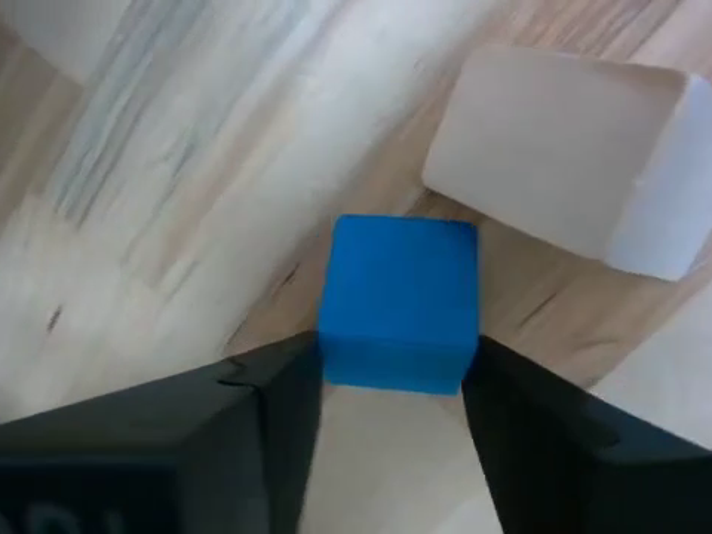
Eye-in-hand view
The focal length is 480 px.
Question: Do you have the dark blue block in sight? Yes or no?
Answer: Yes.

